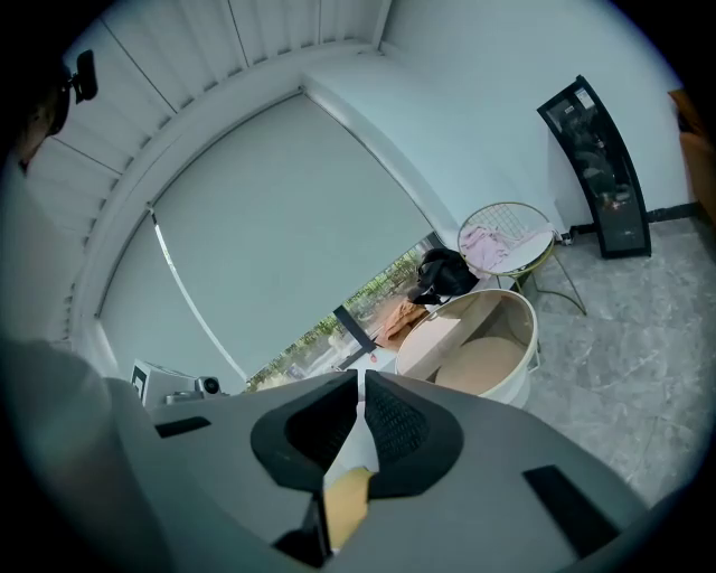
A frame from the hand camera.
1. Depth reading at pixel (305, 250)?
40.9 in.
2. Distance of pixel (295, 222) from the lens?
40.4 in.
3. What depth does the camera see pixel (248, 234) at?
38.7 in.
4. what's the real distance pixel (248, 234) to pixel (305, 250)
16.5 in.
5. distance from camera to pixel (406, 231)?
44.5 in.
